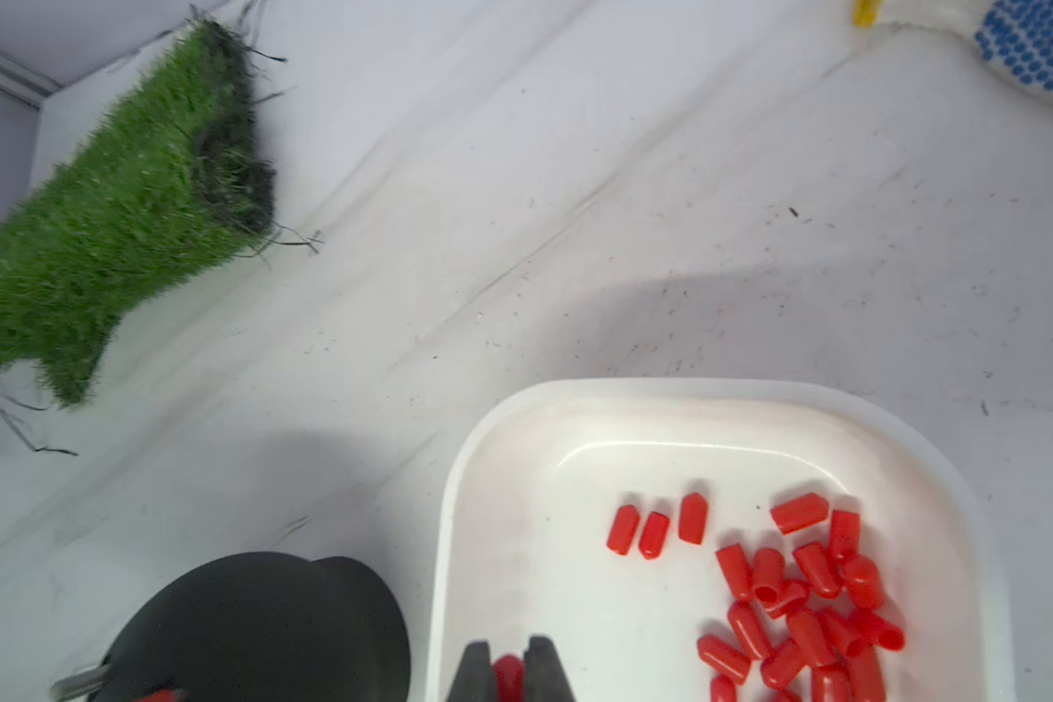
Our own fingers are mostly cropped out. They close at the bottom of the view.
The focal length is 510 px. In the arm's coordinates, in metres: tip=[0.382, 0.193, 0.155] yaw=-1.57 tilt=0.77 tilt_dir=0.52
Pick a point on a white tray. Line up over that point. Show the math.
White tray: at (581, 443)
Spot straight below the gripper: (646, 565)
Offset right in the image: about -0.027 m
Offset up in the image: about 0.049 m
Image right, in the arm's axes = (cos(yaw), sin(yaw)) = (cos(-1.57), sin(-1.57)) = (0.001, -1.000)
Image up, in the arm's axes = (-sin(yaw), cos(yaw)) = (1.000, 0.001)
Move = offset right * image right + offset up * image up = -0.027 * (0.001, -1.000) + 0.049 * (1.000, 0.001) = (0.049, 0.027) m
Target = tip + move = (0.382, 0.193) + (0.049, 0.027) = (0.431, 0.220) m
Length of the move = sqrt(0.049^2 + 0.027^2) = 0.056 m
Lined up to begin with (within 0.02 m)? 0.056 >= 0.02, so no
